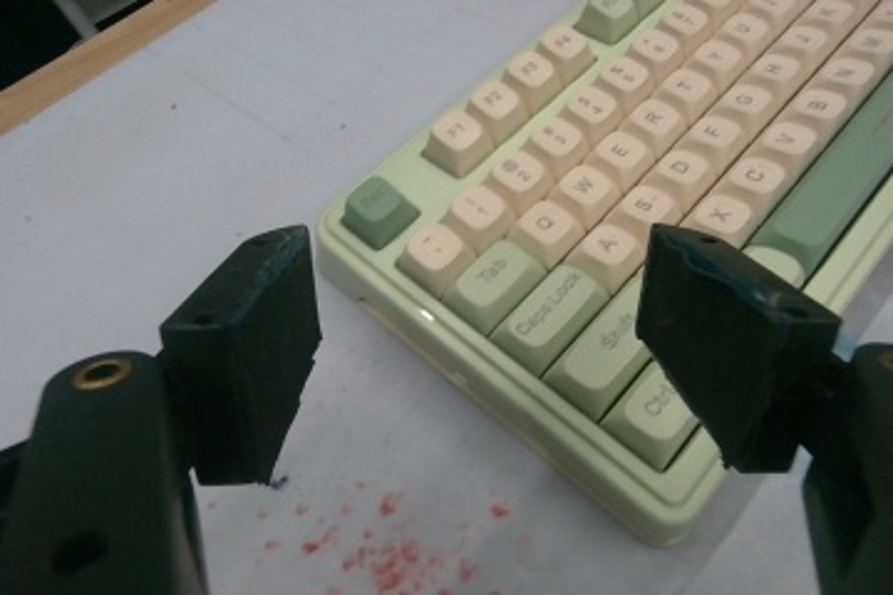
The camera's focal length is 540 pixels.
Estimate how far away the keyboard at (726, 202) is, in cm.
17.7
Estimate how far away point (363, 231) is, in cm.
17.1
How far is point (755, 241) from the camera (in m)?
0.153
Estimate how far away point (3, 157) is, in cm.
28.8
